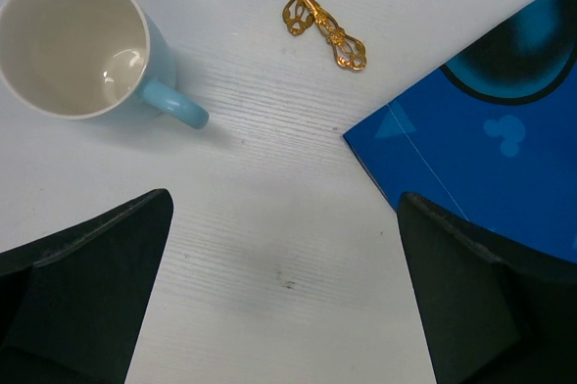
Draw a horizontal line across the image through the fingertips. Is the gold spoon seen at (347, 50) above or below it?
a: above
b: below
a
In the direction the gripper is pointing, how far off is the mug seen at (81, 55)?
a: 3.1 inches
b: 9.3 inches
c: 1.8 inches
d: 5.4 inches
d
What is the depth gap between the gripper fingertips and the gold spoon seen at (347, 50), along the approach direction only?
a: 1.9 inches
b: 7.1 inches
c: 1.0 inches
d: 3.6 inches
b
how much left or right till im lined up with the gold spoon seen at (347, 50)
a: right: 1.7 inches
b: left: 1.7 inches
a
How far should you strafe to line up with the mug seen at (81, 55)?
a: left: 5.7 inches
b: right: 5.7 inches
a
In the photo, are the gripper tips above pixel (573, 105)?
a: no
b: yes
a
